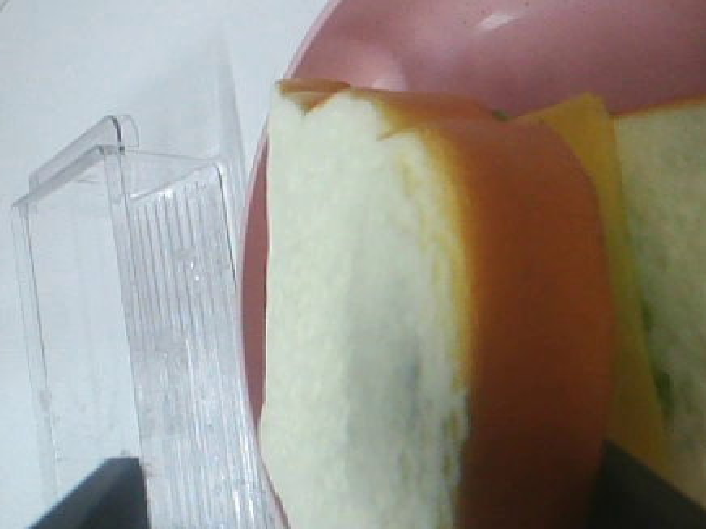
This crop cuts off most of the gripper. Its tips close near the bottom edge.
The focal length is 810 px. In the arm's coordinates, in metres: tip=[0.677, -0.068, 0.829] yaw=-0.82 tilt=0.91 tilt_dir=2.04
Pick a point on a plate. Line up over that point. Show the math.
Plate: pixel (518, 23)
Going straight down, the gripper lands at: (343, 502)
Gap right in the picture: about -0.040 m, after correcting for the viewing angle (in raw pixels, the point is right of the landing spot)
Gap up in the picture: about 0.085 m
Picture right, in the arm's axes = (cos(yaw), sin(yaw)) = (cos(-0.82), sin(-0.82)) = (0.682, -0.731)
Picture up, in the arm's axes = (-sin(yaw), cos(yaw)) = (0.731, 0.682)
Move = gap right * picture right + gap up * picture up = -0.040 * (0.682, -0.731) + 0.085 * (0.731, 0.682) = (0.035, 0.087) m
New position = tip + move = (0.677, -0.068) + (0.035, 0.087) = (0.712, 0.019) m
Length of the move = sqrt(0.035^2 + 0.087^2) = 0.094 m
Lined up before the move (within 0.02 m)? 0.094 >= 0.02, so no
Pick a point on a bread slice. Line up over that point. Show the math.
Bread slice: pixel (439, 319)
Going straight down, the gripper lands at: (343, 502)
Gap right in the picture: about 0.022 m
Gap up in the picture: about 0.031 m
Picture right, in the arm's axes = (cos(yaw), sin(yaw)) = (cos(-0.82), sin(-0.82)) = (0.682, -0.731)
Picture up, in the arm's axes = (-sin(yaw), cos(yaw)) = (0.731, 0.682)
Move = gap right * picture right + gap up * picture up = 0.022 * (0.682, -0.731) + 0.031 * (0.731, 0.682) = (0.038, 0.005) m
New position = tip + move = (0.677, -0.068) + (0.038, 0.005) = (0.715, -0.063) m
Length of the move = sqrt(0.038^2 + 0.005^2) = 0.038 m
Lined up before the move (within 0.02 m)? 0.038 >= 0.02, so no
